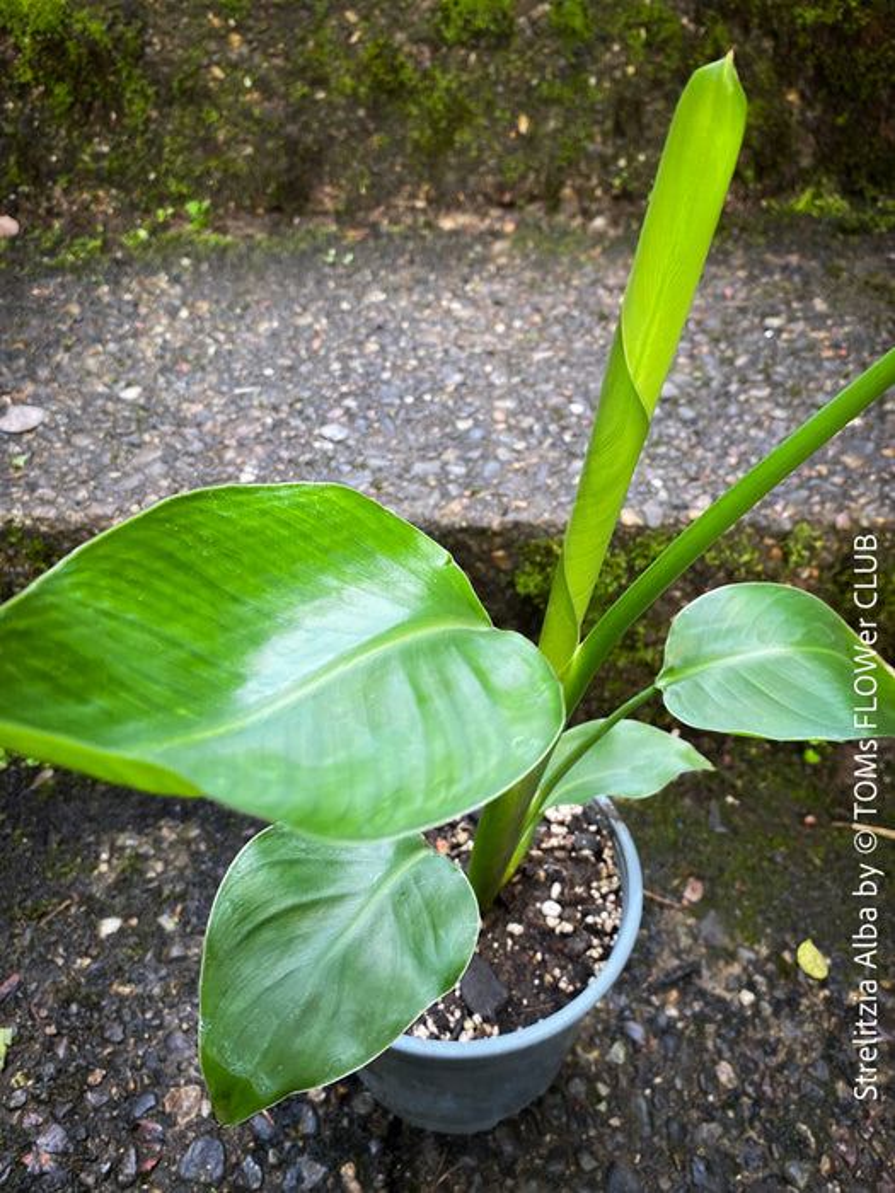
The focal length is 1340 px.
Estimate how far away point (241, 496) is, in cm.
46.5
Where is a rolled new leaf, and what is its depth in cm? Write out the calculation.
Position in the image: (648, 331)
Edge pixels: (556, 668), (730, 55)
Size in the image = √((730 - 556)² + (668 - 55)²) = 637 px
Actual size ≈ 23.0 cm
Depth = focal length × actual size / size in the image = 1340 × 23.0 / 637 = 48.4 cm
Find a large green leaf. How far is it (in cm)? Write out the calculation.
Position in the image: (323, 962)
Edge pixels: (203, 1071), (438, 856)
Size in the image = √((438 - 203)² + (1071 - 856)²) = 319 px
Actual size ≈ 13.3 cm
Depth = focal length × actual size / size in the image = 1340 × 13.3 / 319 = 55.9 cm
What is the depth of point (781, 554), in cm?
83.7
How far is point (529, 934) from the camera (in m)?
0.68
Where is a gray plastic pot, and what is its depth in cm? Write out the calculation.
Position in the image: (512, 1055)
Edge pixels: (416, 1123), (641, 878)
Size in the image = √((641 - 416)² + (1123 - 878)²) = 333 px
Actual size ≈ 16.4 cm
Depth = focal length × actual size / size in the image = 1340 × 16.4 / 333 = 66.0 cm
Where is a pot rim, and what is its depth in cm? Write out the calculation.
Position in the image: (590, 991)
Edge pixels: (444, 1059), (641, 875)
Size in the image = √((641 - 444)² + (1059 - 875)²) = 270 px
Actual size ≈ 12.7 cm
Depth = focal length × actual size / size in the image = 1340 × 12.7 / 270 = 63.0 cm
